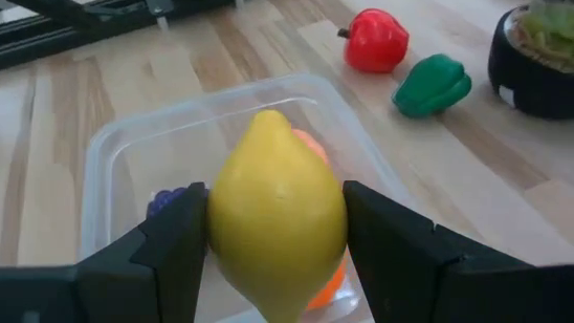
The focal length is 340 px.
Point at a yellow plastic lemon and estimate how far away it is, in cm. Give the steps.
Position in the image: (277, 203)
Edge pixels: (223, 166), (331, 274)
Size in the image = √((331 - 223)² + (274 - 166)²) = 153 px
Actual size ≈ 4.2 cm
Distance = focal length × actual size / size in the image = 340 × 4.2 / 153 = 9.3 cm
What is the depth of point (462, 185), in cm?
24.7
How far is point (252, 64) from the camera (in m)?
0.371
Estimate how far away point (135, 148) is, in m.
0.243
